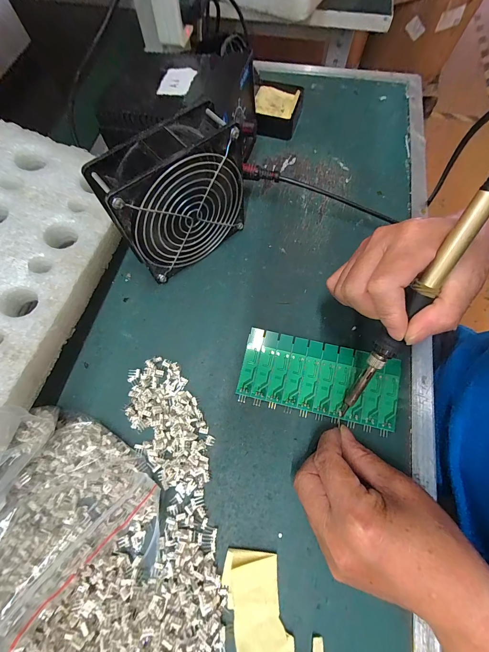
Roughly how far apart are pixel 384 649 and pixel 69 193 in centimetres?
44.5

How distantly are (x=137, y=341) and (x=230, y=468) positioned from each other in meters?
0.146

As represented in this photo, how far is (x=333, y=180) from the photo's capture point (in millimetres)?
344

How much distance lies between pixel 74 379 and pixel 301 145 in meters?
0.383

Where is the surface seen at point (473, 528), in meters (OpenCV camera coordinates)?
(0.196, 0.174, 0.239)

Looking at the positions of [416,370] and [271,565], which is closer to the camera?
[271,565]

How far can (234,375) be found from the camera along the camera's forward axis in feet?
0.865

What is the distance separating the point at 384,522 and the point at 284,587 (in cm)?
10.5

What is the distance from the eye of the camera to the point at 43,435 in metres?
0.210

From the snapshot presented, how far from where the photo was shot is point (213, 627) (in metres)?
0.195

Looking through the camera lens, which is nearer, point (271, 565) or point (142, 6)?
point (271, 565)

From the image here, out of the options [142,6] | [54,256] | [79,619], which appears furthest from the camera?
[142,6]

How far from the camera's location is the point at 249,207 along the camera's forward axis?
1.088ft

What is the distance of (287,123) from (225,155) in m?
0.193

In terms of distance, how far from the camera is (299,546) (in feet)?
0.708

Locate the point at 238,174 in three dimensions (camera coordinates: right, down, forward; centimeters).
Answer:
(-0.5, -13.6, 25.1)

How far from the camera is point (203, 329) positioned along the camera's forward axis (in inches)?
11.05

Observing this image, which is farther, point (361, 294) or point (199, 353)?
point (199, 353)

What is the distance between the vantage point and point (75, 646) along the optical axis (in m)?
0.182

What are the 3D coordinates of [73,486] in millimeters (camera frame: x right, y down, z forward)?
(-138, 129, 225)

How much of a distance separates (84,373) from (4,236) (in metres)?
0.135

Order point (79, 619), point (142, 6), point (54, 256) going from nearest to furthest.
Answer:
point (79, 619) → point (54, 256) → point (142, 6)

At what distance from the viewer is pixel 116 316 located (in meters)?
0.288
